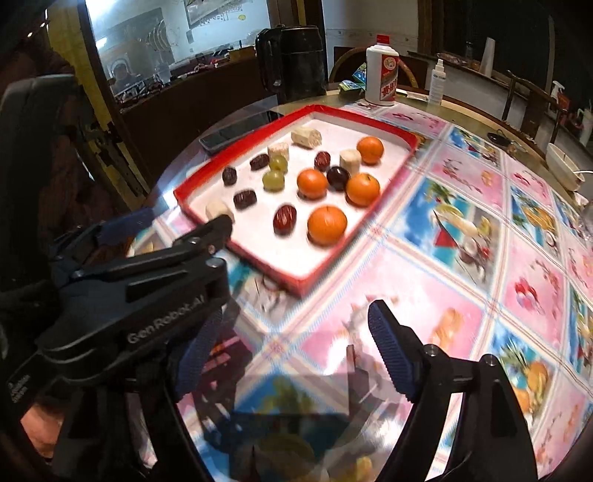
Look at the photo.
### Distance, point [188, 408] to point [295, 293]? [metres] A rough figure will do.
My estimate is 0.13m.

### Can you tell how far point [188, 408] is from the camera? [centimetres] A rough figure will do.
Approximately 13cm.

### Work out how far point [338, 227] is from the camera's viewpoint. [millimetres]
I'd say 193mm.

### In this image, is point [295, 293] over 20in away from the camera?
nope

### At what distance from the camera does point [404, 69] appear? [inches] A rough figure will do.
Somewhere near 42in.

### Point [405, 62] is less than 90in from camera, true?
yep

